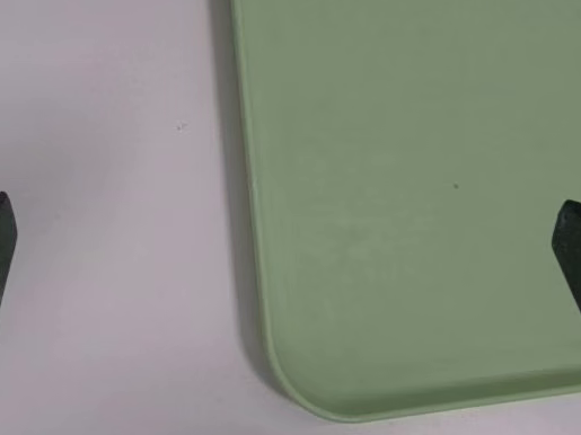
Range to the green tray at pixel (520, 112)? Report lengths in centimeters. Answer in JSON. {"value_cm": 31.4}
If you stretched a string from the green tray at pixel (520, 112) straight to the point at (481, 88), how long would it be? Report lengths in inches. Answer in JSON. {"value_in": 0.8}
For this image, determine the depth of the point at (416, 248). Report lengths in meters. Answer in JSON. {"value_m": 0.297}
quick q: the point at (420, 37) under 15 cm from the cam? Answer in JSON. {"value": false}
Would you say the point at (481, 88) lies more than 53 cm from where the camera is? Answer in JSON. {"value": false}
